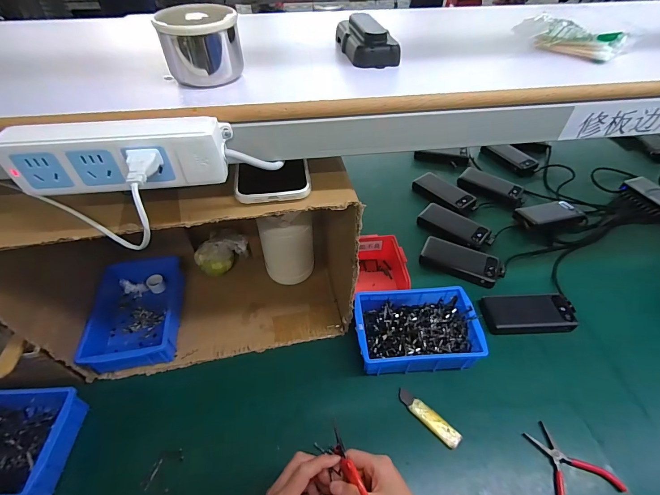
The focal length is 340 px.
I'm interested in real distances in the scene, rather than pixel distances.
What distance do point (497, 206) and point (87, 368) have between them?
0.939 meters

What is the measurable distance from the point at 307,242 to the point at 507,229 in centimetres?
48.5

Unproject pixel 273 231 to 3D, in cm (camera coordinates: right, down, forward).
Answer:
(-9.7, -2.8, 57.7)

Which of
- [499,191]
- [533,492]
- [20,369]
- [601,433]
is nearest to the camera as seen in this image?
[533,492]

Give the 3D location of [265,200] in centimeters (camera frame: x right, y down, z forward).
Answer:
(-7.0, -5.1, 36.4)

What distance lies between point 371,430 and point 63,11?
1.271 metres

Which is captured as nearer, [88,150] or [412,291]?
[88,150]

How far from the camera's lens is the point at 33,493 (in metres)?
0.437

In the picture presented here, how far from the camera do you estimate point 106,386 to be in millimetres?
565

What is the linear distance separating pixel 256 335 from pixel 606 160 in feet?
3.939

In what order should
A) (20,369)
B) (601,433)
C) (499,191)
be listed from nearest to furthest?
1. (601,433)
2. (20,369)
3. (499,191)

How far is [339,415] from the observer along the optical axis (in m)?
0.534

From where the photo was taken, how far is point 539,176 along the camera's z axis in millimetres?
984

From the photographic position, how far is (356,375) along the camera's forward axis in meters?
0.573

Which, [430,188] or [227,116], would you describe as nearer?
[227,116]

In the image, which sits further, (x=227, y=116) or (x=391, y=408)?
(x=391, y=408)

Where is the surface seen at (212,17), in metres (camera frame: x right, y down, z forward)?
(-0.107, -0.209, 0.304)

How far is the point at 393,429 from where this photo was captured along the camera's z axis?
1.706 feet

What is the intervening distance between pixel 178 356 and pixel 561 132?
65.0 centimetres

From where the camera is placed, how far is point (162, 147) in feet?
0.895

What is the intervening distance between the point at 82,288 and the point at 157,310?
14.6cm

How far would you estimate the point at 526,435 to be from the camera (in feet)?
1.666

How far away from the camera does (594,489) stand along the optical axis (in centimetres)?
46.6
